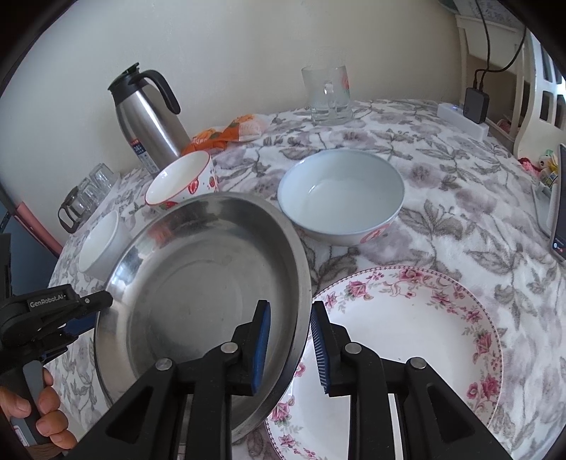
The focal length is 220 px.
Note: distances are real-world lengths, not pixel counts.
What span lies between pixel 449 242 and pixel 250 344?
0.667 feet

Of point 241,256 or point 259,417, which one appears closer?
point 259,417

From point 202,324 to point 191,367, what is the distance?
103 millimetres

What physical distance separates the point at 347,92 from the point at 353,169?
0.220 meters

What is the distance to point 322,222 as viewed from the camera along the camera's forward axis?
200mm

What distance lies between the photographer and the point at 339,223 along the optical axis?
0.636 feet

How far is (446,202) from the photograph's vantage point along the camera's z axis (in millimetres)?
197

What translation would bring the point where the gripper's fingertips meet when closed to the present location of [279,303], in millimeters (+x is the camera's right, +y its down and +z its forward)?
(-6, 2, 25)

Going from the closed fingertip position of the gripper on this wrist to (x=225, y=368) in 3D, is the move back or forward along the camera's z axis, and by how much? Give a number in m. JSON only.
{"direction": "back", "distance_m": 0.062}

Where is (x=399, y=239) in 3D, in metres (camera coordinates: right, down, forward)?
(0.109, -0.010, 0.192)

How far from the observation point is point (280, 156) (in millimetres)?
314

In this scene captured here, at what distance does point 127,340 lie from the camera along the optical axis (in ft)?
0.562

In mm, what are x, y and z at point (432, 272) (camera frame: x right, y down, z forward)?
(111, 18, 139)

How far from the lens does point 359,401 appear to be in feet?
0.167

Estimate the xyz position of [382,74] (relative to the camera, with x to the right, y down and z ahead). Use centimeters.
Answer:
(23.5, -42.9, 36.6)

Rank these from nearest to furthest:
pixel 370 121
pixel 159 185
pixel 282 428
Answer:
pixel 282 428 → pixel 159 185 → pixel 370 121

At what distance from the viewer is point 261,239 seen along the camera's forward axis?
0.599 ft

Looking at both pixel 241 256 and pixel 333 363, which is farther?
pixel 241 256

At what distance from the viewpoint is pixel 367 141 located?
0.954 feet

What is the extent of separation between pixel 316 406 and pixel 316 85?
1.399 feet

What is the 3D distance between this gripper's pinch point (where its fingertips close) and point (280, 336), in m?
0.024

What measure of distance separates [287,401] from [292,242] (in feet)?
0.376

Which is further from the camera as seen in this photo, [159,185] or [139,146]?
[139,146]

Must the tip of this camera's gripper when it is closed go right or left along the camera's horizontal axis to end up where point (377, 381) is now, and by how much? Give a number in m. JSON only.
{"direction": "right", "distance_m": 0.029}

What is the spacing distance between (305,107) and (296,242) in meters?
0.477

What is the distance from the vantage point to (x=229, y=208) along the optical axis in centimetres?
20.1

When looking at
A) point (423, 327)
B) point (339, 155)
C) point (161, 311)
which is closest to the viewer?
point (423, 327)
